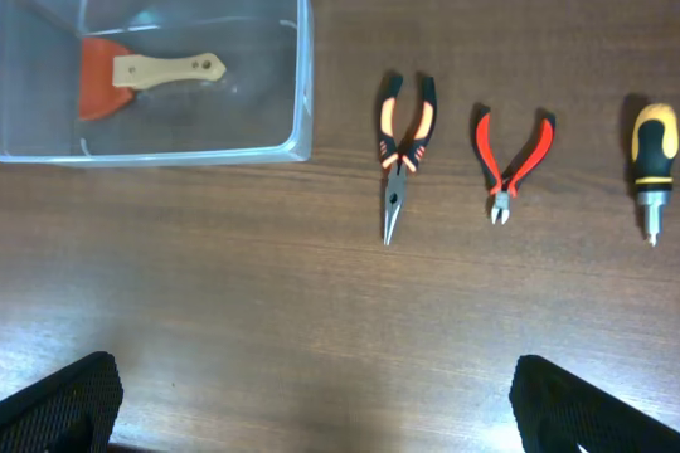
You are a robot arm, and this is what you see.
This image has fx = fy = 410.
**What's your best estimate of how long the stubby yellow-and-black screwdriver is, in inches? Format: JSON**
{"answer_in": 4.9}

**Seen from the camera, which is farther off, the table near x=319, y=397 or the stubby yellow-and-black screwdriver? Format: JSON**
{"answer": "table"}

